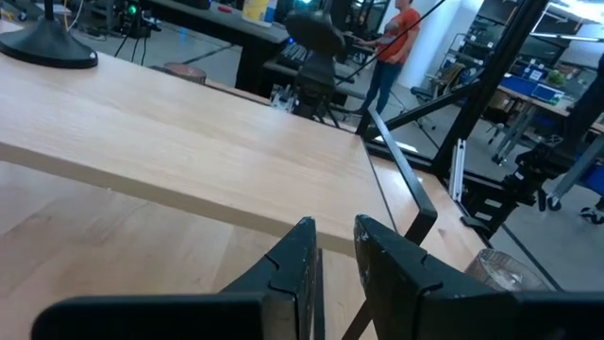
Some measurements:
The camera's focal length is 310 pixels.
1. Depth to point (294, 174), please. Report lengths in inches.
8.9 in
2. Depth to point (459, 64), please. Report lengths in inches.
179.7 in
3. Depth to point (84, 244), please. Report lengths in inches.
11.4 in
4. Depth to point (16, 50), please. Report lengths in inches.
9.4 in
